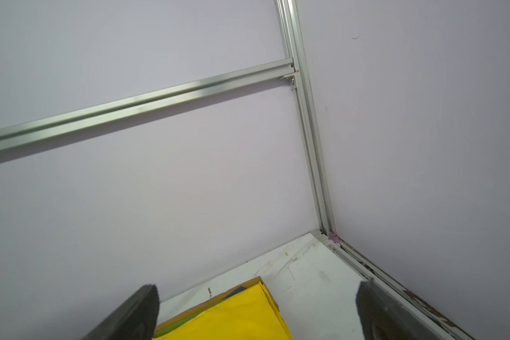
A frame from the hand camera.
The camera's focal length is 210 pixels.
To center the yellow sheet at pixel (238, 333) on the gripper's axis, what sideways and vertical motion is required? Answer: 24 millimeters left, 229 millimeters down
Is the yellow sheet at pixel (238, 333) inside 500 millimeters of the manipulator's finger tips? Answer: Yes
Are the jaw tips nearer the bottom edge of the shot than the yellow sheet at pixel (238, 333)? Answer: No
